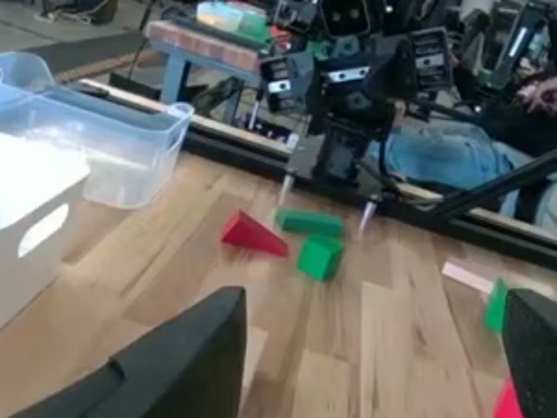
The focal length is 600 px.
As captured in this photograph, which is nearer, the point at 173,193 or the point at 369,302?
the point at 369,302

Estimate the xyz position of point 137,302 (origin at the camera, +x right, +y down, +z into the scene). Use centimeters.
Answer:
(-9.9, 6.7, 43.7)

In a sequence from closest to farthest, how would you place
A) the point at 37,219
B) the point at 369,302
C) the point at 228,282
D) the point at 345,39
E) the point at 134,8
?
the point at 37,219 → the point at 228,282 → the point at 369,302 → the point at 345,39 → the point at 134,8

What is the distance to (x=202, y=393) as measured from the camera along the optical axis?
0.256 feet

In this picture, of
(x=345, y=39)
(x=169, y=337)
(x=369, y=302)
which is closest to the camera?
(x=169, y=337)

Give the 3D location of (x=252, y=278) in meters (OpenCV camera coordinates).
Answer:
(-0.021, 0.059, 0.515)

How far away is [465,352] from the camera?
0.498 meters

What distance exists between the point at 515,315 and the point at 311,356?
0.346 meters

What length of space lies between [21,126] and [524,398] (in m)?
0.541

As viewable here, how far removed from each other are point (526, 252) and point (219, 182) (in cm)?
40.3

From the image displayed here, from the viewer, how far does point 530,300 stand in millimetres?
96

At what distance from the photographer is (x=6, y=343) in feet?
1.191

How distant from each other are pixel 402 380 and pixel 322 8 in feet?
1.149

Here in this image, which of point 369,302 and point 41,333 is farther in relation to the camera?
point 369,302

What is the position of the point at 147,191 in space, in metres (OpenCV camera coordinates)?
(-0.120, -0.016, 0.572)

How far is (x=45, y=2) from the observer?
4.327m

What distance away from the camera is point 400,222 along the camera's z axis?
75.5 cm

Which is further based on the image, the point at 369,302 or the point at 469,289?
the point at 469,289

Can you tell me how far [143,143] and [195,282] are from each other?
0.142 metres

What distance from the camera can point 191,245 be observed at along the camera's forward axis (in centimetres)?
54.2

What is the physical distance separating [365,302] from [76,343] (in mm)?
252

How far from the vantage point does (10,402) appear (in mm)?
323

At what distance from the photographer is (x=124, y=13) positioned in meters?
4.269
